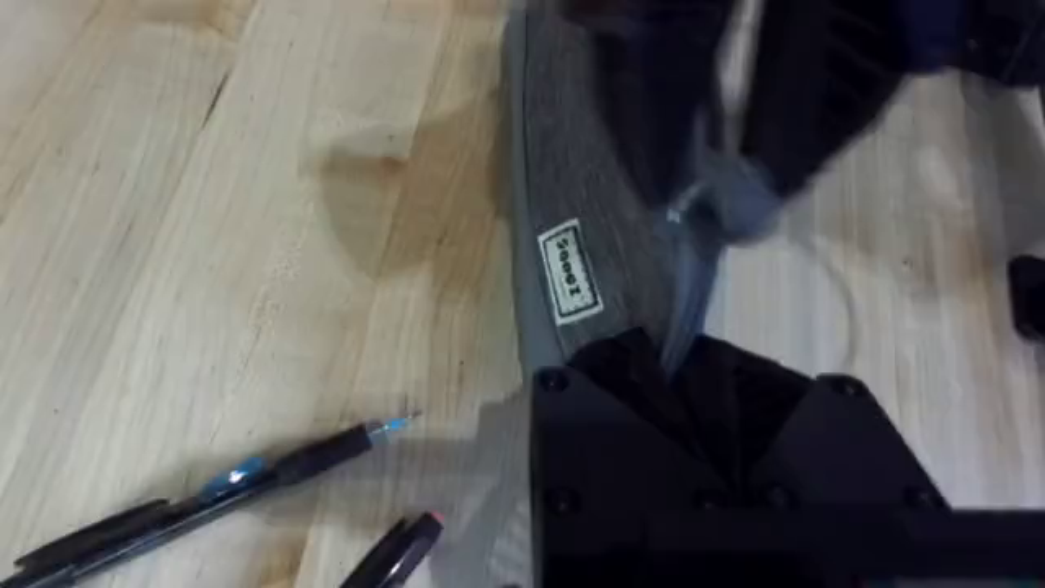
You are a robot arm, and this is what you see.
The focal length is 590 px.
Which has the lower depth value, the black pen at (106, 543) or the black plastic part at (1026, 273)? the black pen
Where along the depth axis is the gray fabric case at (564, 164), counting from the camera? around 207 mm
